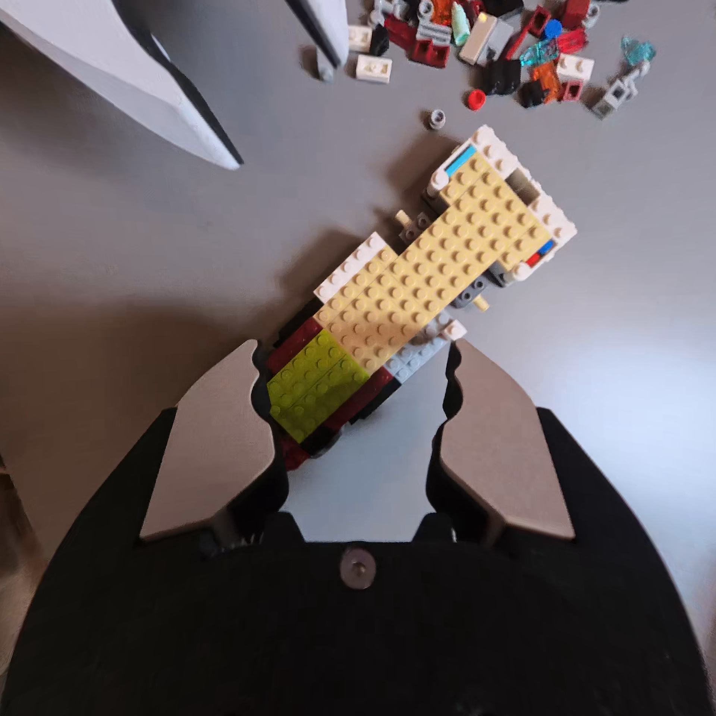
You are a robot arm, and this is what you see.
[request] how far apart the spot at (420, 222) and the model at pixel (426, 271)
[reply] Straight line: 3 centimeters.
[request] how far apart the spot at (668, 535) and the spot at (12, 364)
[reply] Straight line: 39 centimeters.
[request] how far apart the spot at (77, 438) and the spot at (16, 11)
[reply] Straight line: 19 centimeters.
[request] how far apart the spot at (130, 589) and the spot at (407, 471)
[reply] Straight line: 14 centimeters.
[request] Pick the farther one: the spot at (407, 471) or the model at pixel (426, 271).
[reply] The spot at (407, 471) is further away.
